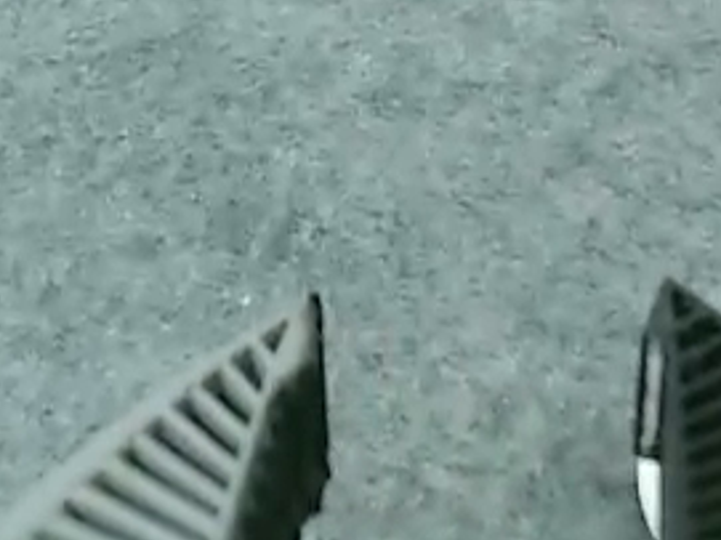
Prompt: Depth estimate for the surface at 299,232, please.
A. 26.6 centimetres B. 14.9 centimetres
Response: A.

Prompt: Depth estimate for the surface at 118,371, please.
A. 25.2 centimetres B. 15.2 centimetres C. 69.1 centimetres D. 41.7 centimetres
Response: A.

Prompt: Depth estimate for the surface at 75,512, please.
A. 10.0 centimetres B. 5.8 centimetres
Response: A.

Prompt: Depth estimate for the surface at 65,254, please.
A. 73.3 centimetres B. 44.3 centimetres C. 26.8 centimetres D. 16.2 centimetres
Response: C.

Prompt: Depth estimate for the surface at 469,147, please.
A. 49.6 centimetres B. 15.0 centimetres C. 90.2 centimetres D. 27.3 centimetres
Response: D.

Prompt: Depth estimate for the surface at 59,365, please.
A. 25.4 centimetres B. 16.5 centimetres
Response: A.

